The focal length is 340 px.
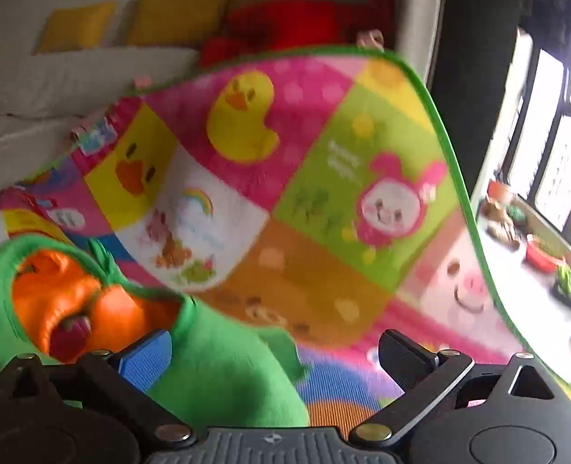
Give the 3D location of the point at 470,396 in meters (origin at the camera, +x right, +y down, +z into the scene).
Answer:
(0.051, 0.044, 0.075)

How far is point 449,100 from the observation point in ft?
2.56

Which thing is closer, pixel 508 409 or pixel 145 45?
pixel 508 409

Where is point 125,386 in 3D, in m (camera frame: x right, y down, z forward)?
(-0.037, 0.036, 0.067)

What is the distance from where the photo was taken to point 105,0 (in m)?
1.06

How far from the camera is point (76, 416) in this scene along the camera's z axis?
0.05 metres

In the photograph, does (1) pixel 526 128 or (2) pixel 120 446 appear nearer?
(2) pixel 120 446

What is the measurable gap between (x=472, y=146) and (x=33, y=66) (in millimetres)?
1772

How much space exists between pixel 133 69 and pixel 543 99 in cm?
336.0

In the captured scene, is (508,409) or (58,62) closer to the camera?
(508,409)

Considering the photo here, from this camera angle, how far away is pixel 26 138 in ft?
2.52

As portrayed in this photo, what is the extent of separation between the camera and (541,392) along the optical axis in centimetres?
6.3

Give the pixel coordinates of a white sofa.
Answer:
(54, 75)

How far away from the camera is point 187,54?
0.97 metres

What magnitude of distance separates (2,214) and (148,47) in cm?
97.3

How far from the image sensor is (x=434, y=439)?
4.9cm

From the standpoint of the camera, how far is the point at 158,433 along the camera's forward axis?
5.1cm

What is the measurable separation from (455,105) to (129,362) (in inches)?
37.13
